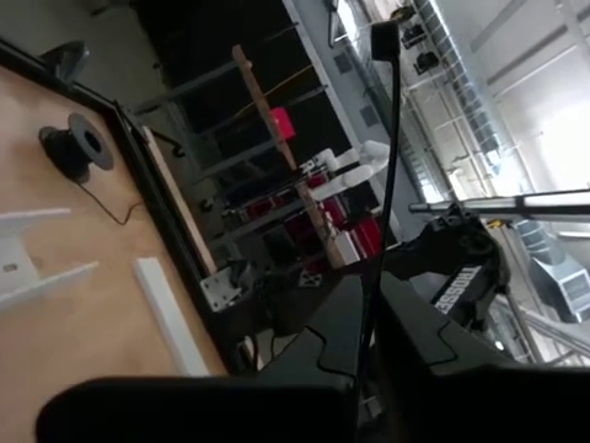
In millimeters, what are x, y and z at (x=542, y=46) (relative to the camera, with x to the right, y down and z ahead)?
(1872, -1325, 2862)

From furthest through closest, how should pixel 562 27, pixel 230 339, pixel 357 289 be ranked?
pixel 562 27, pixel 230 339, pixel 357 289

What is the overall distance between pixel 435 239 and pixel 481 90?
3594 mm

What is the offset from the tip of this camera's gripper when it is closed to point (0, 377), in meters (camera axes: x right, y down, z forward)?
(-0.197, 0.075, 0.146)

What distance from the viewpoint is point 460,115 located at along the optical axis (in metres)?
4.043

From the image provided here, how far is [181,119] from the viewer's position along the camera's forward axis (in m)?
3.417

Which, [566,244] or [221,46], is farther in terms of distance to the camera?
[221,46]

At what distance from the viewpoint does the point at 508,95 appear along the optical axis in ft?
11.344

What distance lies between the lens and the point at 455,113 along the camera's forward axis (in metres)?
4.201

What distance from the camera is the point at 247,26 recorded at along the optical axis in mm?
4344

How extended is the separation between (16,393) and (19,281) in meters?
0.083

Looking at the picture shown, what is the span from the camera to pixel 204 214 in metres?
3.438

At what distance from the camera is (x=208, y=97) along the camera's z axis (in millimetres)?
3612

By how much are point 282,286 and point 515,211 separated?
272.7 cm

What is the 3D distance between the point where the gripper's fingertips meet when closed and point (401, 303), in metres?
0.026

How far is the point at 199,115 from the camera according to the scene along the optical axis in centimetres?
361.5

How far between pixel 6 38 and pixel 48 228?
0.208 metres

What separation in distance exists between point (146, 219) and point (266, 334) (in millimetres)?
252

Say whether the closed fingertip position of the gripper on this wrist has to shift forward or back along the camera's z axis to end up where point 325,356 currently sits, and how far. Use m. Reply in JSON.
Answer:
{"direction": "back", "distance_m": 0.046}

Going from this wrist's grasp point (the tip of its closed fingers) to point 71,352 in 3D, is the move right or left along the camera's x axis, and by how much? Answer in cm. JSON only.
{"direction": "left", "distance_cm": 19.0}

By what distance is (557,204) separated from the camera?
7.408ft

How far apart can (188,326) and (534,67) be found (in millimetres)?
3518

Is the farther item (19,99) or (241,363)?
(241,363)

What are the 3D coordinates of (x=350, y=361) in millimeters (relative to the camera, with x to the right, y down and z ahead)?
(9, 21, 60)

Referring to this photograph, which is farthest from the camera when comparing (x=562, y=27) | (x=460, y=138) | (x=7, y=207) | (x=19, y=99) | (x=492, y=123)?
(x=460, y=138)

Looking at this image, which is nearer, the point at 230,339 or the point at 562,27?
the point at 230,339

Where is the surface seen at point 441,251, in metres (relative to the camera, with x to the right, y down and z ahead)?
(0.192, 0.039, 0.506)
